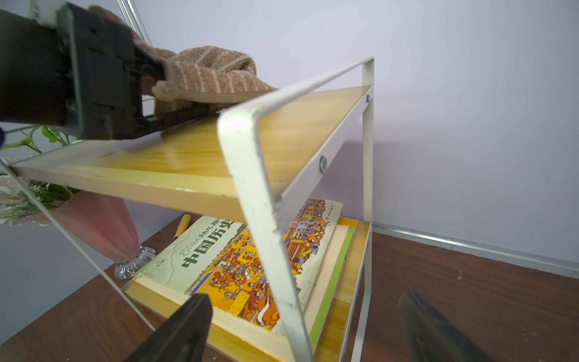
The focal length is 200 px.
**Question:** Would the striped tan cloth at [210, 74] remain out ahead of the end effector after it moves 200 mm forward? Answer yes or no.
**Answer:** no

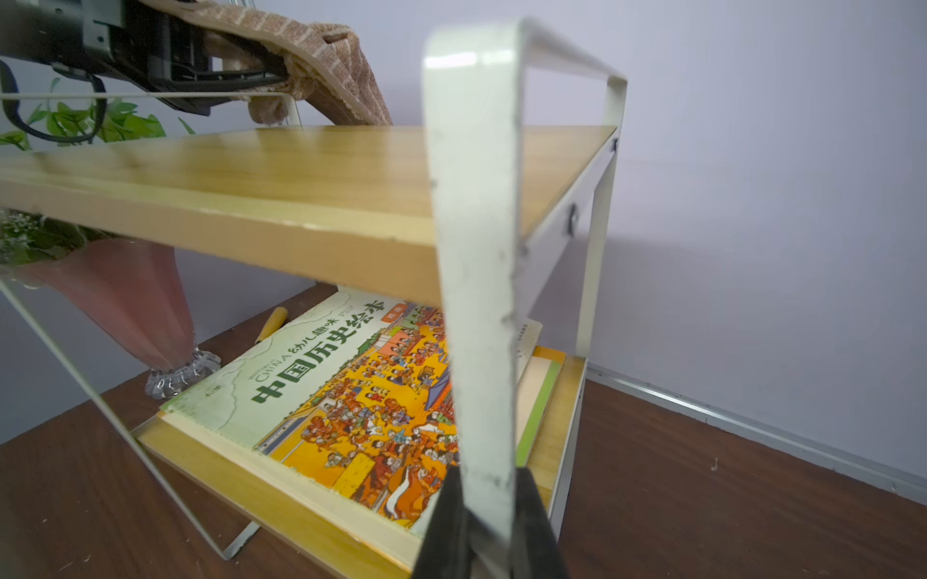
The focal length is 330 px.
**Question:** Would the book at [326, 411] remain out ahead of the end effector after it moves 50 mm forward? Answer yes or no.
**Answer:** yes

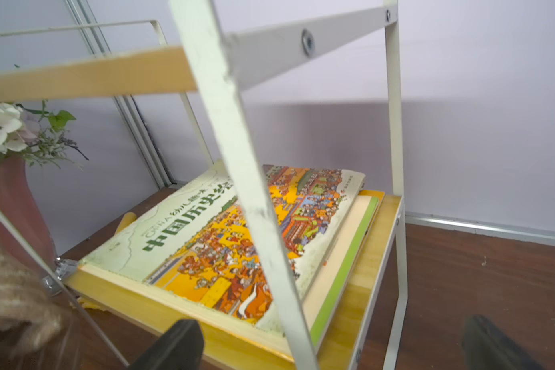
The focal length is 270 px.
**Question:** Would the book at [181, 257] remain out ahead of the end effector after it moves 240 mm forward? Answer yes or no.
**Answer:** no

